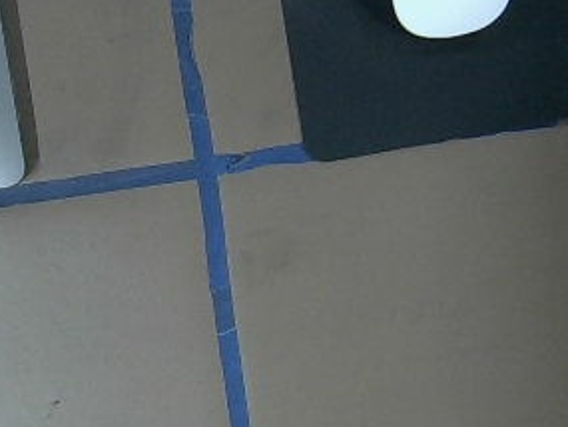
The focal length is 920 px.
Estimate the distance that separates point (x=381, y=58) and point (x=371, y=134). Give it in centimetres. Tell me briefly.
The straight-line distance between point (x=381, y=58) and point (x=371, y=134) is 3.7 centimetres.

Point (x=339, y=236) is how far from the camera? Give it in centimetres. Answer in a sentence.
In this image, the depth of point (x=339, y=236) is roughly 46.9 centimetres.

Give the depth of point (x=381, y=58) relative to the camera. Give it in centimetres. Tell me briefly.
Point (x=381, y=58) is at a depth of 46.3 centimetres.

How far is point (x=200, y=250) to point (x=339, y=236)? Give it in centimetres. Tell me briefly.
The distance of point (x=200, y=250) from point (x=339, y=236) is about 7.1 centimetres.

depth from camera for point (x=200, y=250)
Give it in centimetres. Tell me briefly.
By my estimate, point (x=200, y=250) is 46.4 centimetres from the camera.

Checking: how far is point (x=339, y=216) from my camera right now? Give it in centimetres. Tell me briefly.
By my estimate, point (x=339, y=216) is 46.8 centimetres from the camera.

